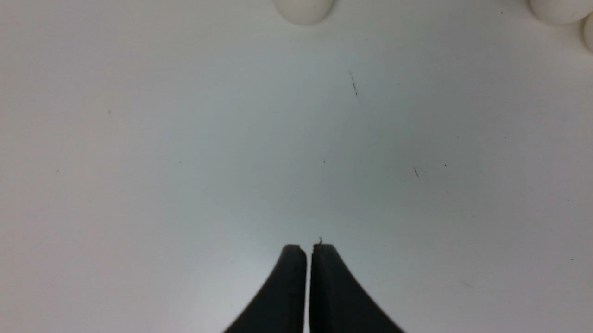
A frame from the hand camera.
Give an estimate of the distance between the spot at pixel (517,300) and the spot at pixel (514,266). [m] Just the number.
0.021
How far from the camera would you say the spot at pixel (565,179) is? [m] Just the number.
0.269
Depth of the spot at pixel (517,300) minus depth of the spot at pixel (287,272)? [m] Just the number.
0.166
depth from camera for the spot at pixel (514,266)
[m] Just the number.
0.265
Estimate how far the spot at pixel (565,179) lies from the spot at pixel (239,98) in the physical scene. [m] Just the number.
0.219
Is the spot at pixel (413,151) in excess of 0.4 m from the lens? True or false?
false
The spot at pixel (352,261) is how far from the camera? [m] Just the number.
0.271
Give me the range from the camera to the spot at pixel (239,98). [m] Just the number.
0.285
